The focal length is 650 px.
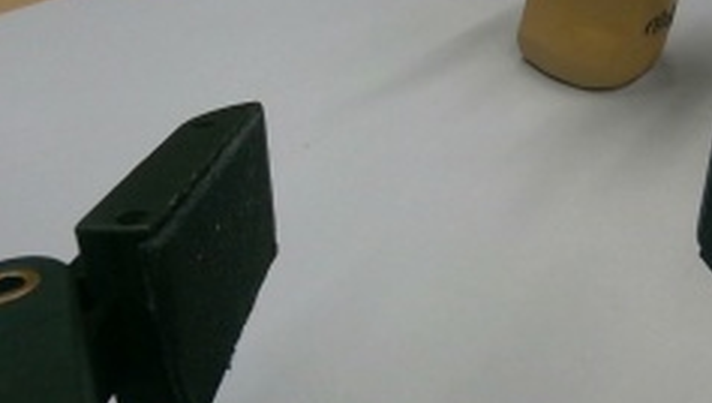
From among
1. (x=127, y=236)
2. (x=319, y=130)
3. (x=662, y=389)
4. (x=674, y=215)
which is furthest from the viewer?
(x=319, y=130)

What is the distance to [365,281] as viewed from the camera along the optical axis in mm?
229

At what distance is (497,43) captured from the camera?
352 mm

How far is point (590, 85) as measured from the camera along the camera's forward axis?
1.017 ft

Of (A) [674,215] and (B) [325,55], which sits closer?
(A) [674,215]

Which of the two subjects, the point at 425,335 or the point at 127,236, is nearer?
the point at 127,236

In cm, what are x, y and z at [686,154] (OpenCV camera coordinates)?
(14.7, -2.1, 27.4)

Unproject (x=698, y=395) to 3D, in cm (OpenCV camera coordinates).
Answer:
(10.3, 5.9, 18.7)

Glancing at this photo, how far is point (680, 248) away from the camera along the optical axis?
23.2 cm

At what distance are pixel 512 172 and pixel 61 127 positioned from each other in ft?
0.65

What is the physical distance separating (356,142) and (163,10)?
171mm

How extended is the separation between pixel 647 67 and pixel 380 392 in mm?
223

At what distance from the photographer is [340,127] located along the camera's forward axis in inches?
11.74

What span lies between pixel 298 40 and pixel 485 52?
4.00 inches

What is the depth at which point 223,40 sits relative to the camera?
0.36m

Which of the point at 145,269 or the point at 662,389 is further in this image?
the point at 662,389

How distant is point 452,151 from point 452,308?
3.39 inches

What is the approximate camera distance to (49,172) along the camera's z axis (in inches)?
11.03

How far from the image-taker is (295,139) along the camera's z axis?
29.2cm

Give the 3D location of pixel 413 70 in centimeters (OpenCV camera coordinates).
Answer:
(3.0, -6.7, 33.4)

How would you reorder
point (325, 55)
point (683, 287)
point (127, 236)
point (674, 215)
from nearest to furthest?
point (127, 236) → point (683, 287) → point (674, 215) → point (325, 55)

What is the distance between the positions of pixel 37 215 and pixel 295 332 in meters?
0.12

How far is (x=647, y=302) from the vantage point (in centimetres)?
21.4
